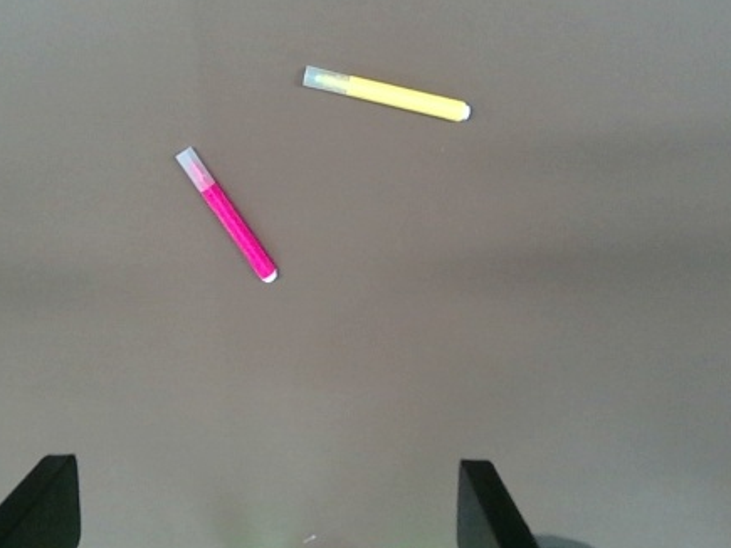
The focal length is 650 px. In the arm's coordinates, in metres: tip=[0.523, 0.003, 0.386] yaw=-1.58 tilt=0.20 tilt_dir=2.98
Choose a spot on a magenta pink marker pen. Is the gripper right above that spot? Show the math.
Magenta pink marker pen: at (189, 160)
Where the gripper would land: (313, 164)
Error right in the picture ~ -0.102 m
Error up in the picture ~ 0.004 m
Picture right, in the arm's axes = (cos(yaw), sin(yaw)) = (cos(-1.58), sin(-1.58)) = (-0.009, -1.000)
Picture up, in the arm's axes = (-sin(yaw), cos(yaw)) = (1.000, -0.009)
Move = error right * picture right + error up * picture up = -0.102 * (-0.009, -1.000) + 0.004 * (1.000, -0.009) = (0.005, 0.102) m
New position = tip + move = (0.523, 0.003) + (0.005, 0.102) = (0.528, 0.105) m
Length of the move = sqrt(0.005**2 + 0.102**2) = 0.102 m
Lined up (within 0.02 m)? 0.102 >= 0.02, so no
